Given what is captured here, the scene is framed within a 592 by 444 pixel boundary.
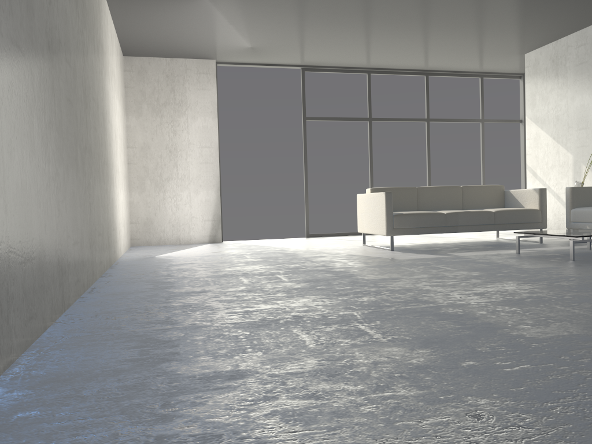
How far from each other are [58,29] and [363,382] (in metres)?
2.30

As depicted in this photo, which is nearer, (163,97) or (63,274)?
(63,274)

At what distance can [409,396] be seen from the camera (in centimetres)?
128

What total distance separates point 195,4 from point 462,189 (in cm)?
354

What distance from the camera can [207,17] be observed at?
17.8 feet

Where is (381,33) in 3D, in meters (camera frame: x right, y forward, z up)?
(1.03, 6.12, 2.25)

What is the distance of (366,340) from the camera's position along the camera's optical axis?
5.95ft

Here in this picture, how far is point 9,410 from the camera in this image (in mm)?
1267

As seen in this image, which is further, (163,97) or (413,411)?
(163,97)

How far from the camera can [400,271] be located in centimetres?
360

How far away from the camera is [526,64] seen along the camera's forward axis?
713 cm

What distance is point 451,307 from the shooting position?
234 centimetres

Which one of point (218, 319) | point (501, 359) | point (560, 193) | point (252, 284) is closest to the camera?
point (501, 359)

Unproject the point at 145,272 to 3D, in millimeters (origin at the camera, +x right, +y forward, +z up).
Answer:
(-1159, 3960, -391)

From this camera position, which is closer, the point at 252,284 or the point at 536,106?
the point at 252,284

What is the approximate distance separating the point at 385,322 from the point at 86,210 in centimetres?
212

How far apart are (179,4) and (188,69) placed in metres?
1.86

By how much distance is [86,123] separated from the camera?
11.1 feet

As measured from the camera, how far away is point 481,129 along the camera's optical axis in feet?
26.8

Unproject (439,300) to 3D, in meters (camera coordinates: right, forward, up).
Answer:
(0.70, 2.51, -0.38)

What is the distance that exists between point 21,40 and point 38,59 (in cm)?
25

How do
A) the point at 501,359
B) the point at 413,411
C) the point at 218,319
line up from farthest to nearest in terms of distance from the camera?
the point at 218,319, the point at 501,359, the point at 413,411

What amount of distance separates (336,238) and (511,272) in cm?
391
